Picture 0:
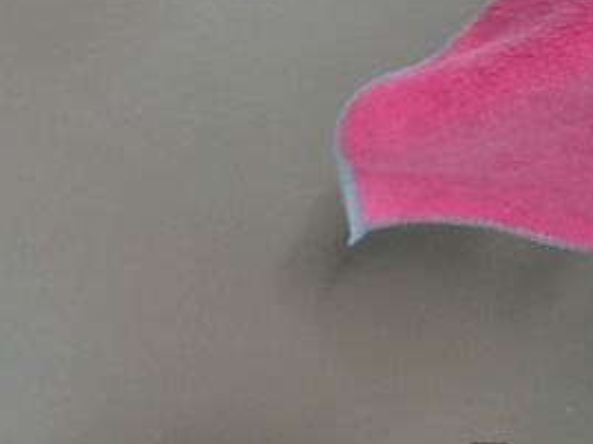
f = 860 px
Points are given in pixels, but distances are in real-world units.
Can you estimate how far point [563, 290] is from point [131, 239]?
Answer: 257 mm.
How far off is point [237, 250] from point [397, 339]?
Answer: 96 mm.
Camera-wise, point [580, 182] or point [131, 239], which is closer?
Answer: Point [580, 182].
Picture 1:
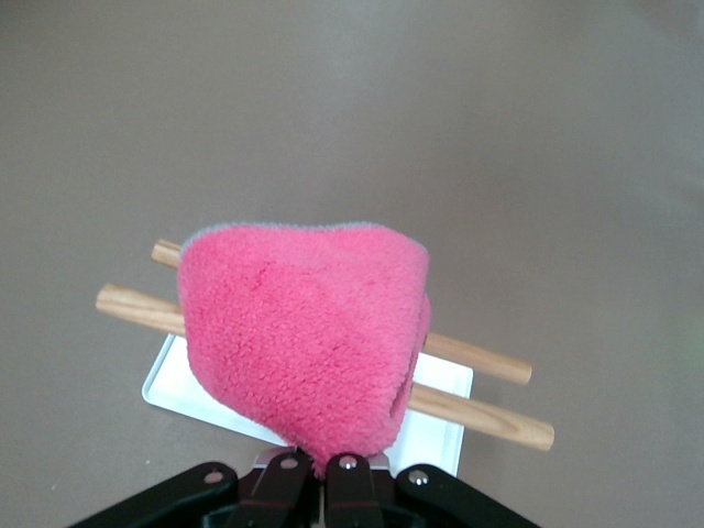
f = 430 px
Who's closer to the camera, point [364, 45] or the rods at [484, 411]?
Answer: The rods at [484, 411].
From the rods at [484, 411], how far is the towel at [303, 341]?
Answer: 119 mm.
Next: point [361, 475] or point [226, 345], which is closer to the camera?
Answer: Point [361, 475].
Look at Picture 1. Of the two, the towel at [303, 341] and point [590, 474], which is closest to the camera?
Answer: The towel at [303, 341].
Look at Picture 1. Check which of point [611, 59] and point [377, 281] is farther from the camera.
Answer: Point [611, 59].
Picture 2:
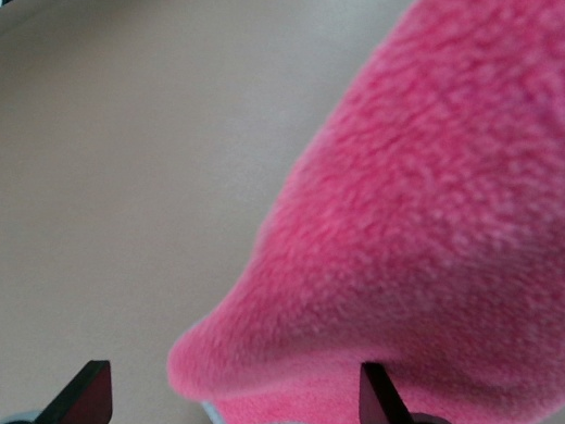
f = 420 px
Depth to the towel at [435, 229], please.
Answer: 101 mm.
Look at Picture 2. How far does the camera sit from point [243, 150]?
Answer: 456 mm.
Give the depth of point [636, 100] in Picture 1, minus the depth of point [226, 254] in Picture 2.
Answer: 162 mm.
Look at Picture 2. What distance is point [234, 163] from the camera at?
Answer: 442 mm.
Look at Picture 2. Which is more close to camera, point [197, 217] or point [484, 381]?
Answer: Point [484, 381].
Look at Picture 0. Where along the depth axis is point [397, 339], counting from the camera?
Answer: 457 mm.
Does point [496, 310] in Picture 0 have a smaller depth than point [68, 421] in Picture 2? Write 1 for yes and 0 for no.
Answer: 0
